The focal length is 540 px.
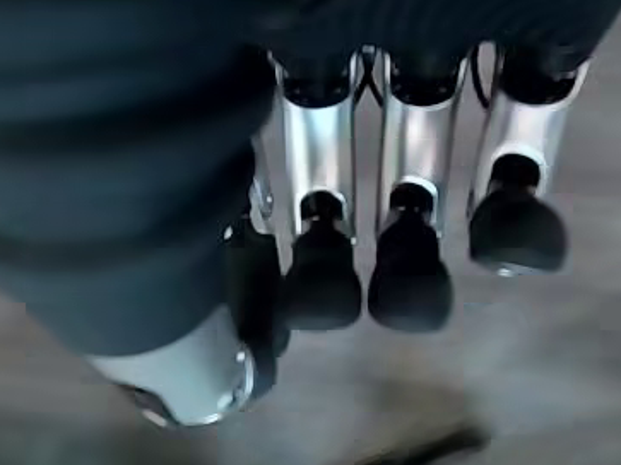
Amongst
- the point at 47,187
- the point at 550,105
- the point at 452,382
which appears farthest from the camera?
the point at 452,382

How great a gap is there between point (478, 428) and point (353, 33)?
1.744ft

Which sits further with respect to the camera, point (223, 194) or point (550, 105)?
point (550, 105)

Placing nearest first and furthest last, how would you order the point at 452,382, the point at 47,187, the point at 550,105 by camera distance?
1. the point at 47,187
2. the point at 550,105
3. the point at 452,382

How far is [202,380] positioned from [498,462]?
1.712 ft

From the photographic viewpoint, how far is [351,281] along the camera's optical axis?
0.126 metres

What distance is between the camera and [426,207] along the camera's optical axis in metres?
0.140

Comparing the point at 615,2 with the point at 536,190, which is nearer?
the point at 615,2

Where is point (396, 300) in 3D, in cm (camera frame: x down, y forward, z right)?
(1.5, 12.2, 2.0)

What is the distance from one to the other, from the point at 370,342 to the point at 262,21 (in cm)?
52.5

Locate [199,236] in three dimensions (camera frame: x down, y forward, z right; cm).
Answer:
(0.1, 7.4, -1.5)

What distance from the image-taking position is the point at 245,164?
0.075m

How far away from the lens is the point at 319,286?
0.397 ft

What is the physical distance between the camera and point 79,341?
81 mm

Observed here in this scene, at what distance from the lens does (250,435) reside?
1.837ft

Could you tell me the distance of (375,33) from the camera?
0.264 feet

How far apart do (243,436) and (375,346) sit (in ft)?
0.565

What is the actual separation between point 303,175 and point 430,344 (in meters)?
0.453

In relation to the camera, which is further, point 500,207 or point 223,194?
point 500,207

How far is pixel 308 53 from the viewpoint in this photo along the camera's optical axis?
0.275ft

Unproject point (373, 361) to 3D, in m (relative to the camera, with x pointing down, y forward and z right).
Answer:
(0.138, 0.561, 0.068)

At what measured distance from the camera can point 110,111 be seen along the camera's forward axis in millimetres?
59
